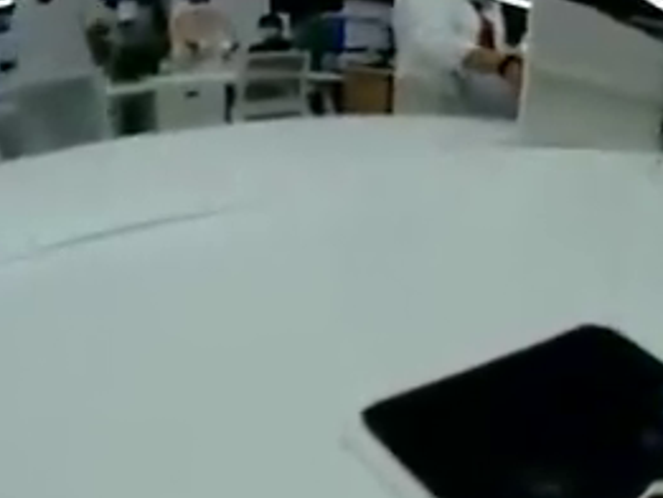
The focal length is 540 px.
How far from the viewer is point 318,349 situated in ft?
1.109

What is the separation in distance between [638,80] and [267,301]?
1.474 meters

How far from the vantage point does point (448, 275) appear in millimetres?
461

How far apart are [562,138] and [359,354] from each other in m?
1.143

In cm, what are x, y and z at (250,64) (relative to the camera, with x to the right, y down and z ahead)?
(-50.3, -122.9, 337.7)

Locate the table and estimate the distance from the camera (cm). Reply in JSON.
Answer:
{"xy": [95, 425], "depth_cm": 25.9}

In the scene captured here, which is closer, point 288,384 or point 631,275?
point 288,384

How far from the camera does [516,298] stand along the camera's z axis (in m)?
0.426

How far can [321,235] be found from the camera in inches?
21.13

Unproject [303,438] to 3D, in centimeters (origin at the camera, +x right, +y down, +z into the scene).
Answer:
(-1.4, 9.5, 26.0)

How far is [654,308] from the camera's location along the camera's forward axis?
0.438 metres

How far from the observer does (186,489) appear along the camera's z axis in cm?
22.2

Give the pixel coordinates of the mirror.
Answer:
(539, 438)

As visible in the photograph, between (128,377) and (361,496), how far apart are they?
162mm

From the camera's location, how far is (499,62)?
1454 mm

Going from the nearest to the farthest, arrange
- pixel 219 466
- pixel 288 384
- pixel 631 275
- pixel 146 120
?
pixel 219 466 → pixel 288 384 → pixel 631 275 → pixel 146 120

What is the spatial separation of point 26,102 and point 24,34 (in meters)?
0.338

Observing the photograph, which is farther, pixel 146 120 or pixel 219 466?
pixel 146 120

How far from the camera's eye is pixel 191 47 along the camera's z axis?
164.04 inches
